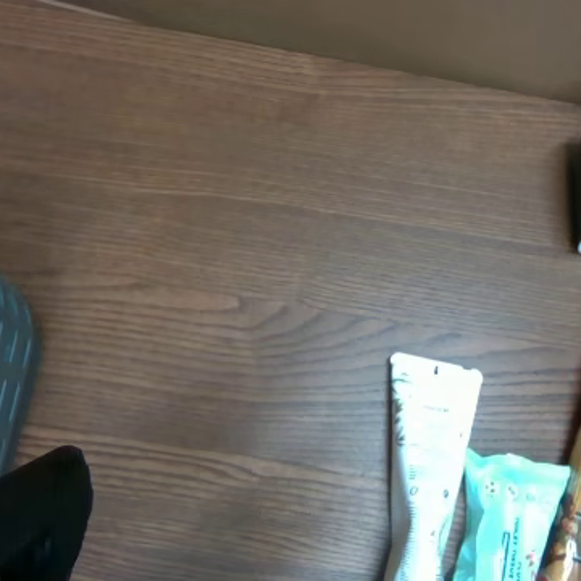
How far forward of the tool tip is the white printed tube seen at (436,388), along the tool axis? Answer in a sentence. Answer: The forward offset of the white printed tube seen at (436,388) from the gripper's fingertips along the approach axis is 271 mm.
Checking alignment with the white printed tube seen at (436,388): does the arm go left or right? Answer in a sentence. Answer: To center on the white printed tube seen at (436,388), the arm must translate right.
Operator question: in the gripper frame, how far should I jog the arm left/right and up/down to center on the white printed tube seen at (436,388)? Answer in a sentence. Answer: The in-plane displacement from the gripper axis to the white printed tube seen at (436,388) amounts to 63 mm to the right and 181 mm down.
